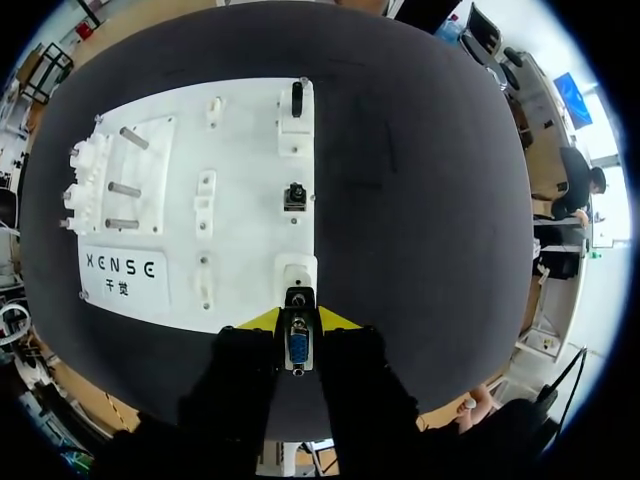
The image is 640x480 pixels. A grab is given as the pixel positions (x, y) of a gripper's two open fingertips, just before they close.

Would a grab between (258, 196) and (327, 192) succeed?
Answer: Yes

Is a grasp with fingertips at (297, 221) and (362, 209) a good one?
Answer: No

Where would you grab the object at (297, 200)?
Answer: [[270, 201], [317, 202]]

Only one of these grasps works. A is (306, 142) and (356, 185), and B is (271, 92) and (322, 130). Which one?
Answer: B

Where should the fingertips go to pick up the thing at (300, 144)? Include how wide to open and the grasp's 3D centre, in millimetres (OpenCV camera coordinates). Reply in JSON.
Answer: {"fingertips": [[276, 112], [314, 113]], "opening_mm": 31, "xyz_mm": [-10, -100, 154]}

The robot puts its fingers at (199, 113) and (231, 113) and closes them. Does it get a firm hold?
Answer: Yes

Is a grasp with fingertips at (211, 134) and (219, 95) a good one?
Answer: Yes

